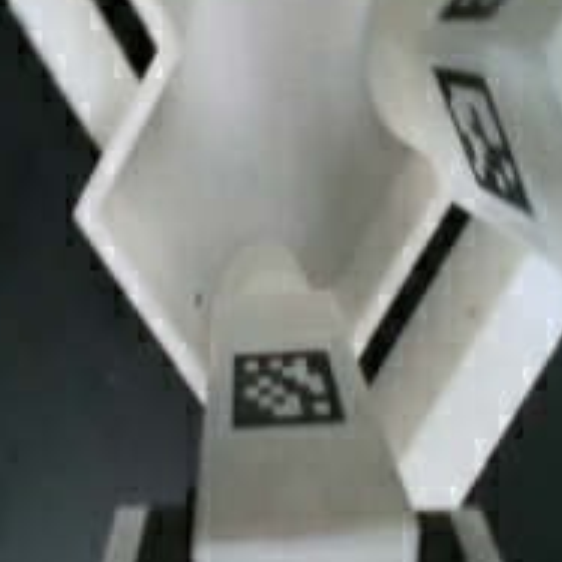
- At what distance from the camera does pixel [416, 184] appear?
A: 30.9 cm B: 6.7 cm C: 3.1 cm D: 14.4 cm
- D
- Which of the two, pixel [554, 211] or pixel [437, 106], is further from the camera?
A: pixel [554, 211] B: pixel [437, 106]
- B
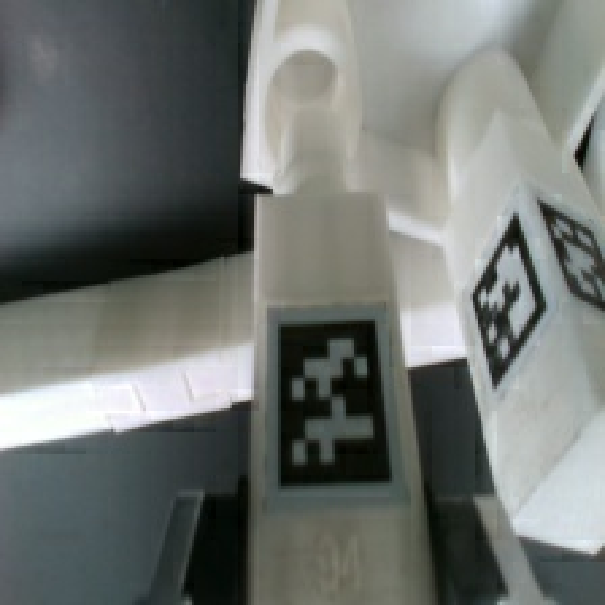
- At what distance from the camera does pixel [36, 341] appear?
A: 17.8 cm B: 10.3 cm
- A
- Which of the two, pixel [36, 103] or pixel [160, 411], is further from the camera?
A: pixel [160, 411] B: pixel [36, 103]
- A
